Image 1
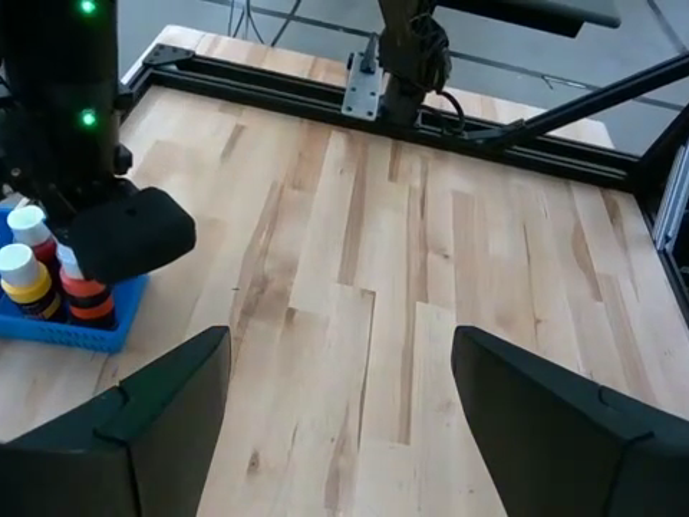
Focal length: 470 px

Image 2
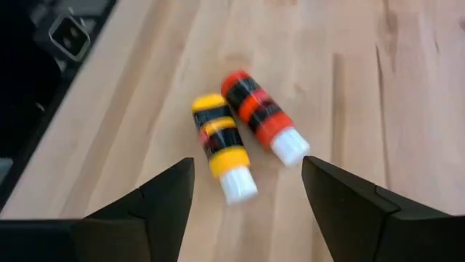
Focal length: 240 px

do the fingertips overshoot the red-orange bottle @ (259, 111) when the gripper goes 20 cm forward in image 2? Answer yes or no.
Yes.

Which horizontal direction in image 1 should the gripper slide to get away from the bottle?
Right.

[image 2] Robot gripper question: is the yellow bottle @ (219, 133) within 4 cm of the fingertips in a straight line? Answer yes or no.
No.

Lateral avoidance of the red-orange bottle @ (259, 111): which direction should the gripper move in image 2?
Left.

